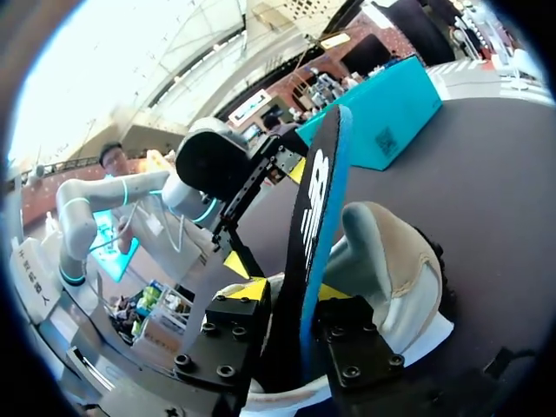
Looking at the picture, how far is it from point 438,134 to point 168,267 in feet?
3.89

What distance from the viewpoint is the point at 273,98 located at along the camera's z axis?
19.984 ft

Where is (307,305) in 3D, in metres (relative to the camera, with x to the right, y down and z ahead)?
(0.008, 0.041, 0.075)

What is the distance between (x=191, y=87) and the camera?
4.44 meters

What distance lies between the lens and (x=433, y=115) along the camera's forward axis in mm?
282

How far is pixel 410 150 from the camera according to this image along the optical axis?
0.28m

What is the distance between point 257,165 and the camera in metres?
0.20

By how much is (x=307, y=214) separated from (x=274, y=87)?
25.028ft

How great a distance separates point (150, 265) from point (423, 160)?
3.19 meters

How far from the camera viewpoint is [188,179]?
179mm

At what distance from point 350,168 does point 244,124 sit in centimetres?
715.5

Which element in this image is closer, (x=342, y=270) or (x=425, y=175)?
(x=342, y=270)

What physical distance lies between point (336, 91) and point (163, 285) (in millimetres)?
4784

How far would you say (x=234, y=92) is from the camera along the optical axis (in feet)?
19.03

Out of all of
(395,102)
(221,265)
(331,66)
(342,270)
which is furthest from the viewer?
(331,66)

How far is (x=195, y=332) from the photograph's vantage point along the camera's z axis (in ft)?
1.13

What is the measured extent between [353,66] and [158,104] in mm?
6633

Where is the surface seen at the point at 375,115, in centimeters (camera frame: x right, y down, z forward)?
(15.1, -17.5, 26.4)

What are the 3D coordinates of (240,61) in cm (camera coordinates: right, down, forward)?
(-177.9, -544.3, 465.4)

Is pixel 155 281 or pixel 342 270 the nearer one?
pixel 342 270

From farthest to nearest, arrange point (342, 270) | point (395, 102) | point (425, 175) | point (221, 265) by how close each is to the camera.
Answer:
point (221, 265)
point (395, 102)
point (425, 175)
point (342, 270)

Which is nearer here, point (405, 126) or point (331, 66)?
point (405, 126)

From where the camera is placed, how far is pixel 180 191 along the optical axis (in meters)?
0.31
